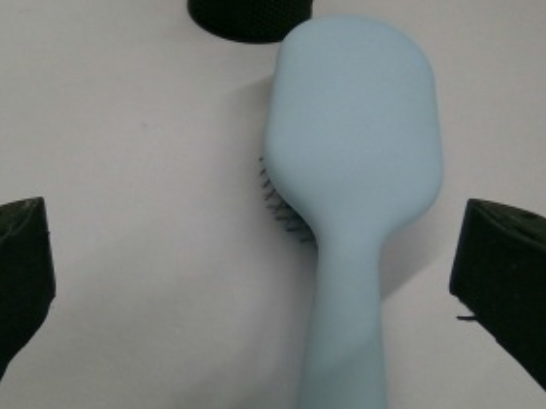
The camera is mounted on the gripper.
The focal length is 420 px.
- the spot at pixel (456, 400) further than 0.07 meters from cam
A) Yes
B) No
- A)
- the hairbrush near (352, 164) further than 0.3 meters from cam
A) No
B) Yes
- A)
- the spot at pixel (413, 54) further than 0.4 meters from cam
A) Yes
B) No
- B)
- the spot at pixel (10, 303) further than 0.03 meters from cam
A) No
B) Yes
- B)
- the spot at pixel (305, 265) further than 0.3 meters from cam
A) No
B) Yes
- A)
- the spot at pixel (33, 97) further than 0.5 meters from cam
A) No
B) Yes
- A)
